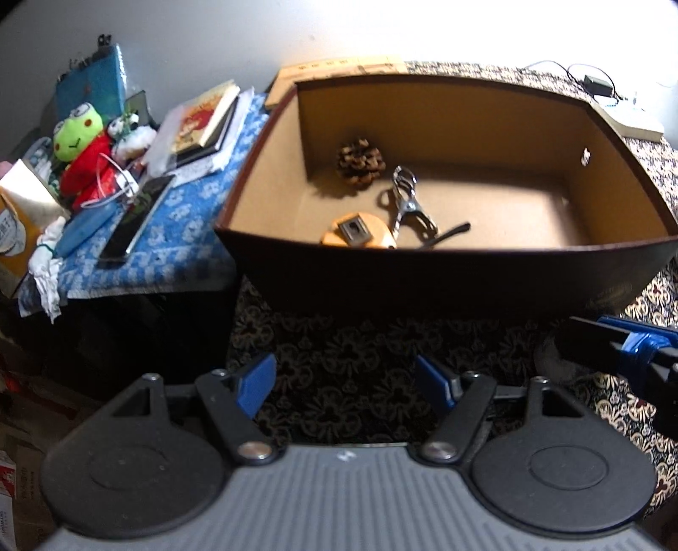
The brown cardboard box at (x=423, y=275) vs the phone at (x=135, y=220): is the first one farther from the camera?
No
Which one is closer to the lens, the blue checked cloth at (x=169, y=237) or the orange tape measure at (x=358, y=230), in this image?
That's the orange tape measure.
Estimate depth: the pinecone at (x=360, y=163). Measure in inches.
12 in or so.
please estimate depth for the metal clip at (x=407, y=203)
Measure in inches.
Close to 11 in.
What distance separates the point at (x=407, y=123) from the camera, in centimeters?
Maybe 30 cm.
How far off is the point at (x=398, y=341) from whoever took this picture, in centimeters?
About 23 cm.
